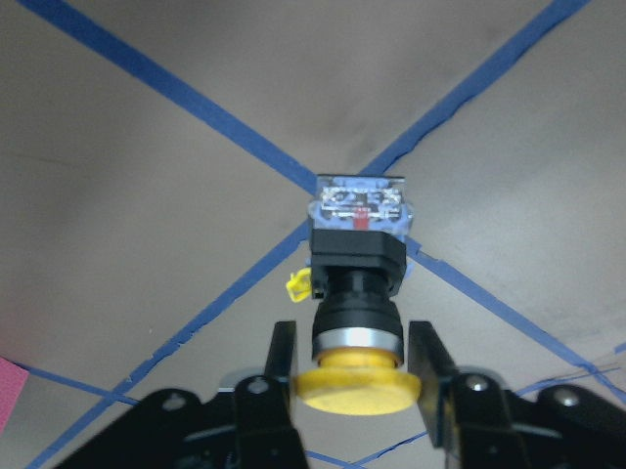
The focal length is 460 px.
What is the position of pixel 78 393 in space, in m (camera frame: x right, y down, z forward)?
(-0.175, 0.116, 0.329)

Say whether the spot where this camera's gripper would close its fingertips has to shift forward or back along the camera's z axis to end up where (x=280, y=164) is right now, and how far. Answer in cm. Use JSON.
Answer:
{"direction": "forward", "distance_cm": 4.2}

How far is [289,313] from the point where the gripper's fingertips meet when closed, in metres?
0.119

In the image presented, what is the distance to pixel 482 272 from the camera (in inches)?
10.09

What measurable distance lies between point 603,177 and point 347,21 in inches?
5.61

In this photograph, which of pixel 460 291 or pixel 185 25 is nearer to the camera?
pixel 185 25

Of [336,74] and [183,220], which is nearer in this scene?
[336,74]

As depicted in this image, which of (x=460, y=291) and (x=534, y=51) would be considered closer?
(x=534, y=51)

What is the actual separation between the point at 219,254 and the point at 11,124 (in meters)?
0.106

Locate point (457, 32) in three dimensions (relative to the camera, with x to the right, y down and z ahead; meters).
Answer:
(0.050, -0.073, 0.166)

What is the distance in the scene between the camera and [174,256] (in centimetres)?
23.8

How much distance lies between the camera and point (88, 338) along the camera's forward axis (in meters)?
0.284

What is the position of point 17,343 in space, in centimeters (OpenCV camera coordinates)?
(-19.0, 6.9, 28.4)

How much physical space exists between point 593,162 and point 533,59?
6.5 centimetres

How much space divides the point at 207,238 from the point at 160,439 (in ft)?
0.472

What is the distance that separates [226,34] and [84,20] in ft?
0.159

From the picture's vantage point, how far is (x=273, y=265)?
9.65 inches

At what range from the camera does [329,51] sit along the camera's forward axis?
0.169m

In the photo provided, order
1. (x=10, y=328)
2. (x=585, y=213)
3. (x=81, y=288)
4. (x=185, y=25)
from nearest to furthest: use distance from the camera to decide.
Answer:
(x=185, y=25) → (x=585, y=213) → (x=81, y=288) → (x=10, y=328)

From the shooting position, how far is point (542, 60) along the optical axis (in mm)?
174

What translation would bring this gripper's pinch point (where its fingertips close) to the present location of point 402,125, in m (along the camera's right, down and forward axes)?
(0.023, -0.084, 0.032)

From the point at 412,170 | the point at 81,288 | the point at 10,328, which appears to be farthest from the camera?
the point at 10,328

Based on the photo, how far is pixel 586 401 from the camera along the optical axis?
0.102m

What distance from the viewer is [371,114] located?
0.612ft

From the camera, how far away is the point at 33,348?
288 millimetres

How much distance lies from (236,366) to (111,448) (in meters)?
0.230

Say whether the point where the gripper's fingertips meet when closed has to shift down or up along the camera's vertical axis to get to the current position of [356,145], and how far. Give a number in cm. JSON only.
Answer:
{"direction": "up", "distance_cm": 7.6}
